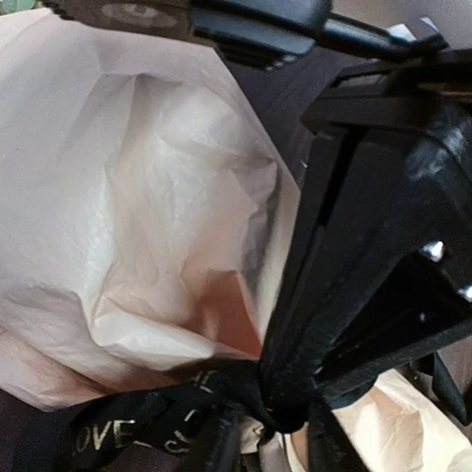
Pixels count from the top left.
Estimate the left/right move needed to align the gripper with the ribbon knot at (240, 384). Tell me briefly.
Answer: Around 0.4 inches to the left.
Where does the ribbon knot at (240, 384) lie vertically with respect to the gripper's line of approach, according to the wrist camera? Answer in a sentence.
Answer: Moving 0.5 inches up aligns it.
